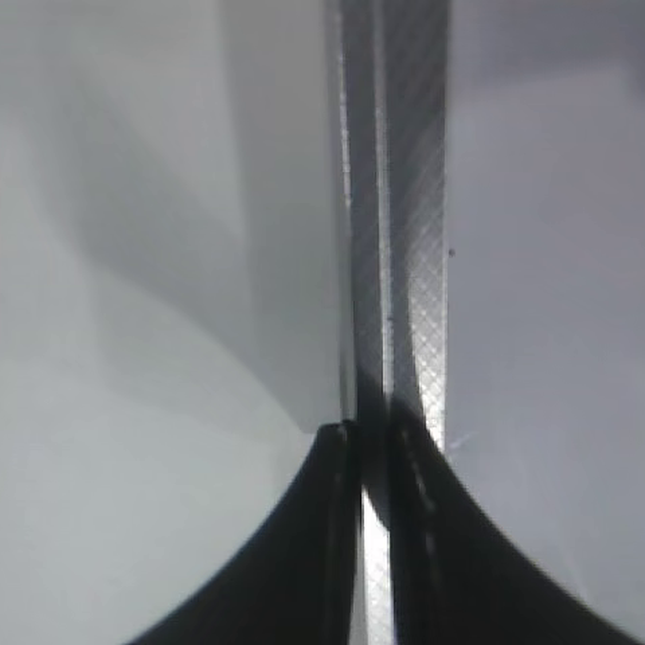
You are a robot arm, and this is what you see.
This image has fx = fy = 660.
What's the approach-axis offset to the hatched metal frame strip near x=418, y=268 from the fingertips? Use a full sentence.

Only counting the approach direction, the hatched metal frame strip near x=418, y=268 is forward of the fingertip plane by 0.8 in.

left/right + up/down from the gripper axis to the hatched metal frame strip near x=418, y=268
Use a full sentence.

Aligning the claw with the hatched metal frame strip near x=418, y=268 in the gripper's frame takes 0.3 in to the right and 1.5 in up.

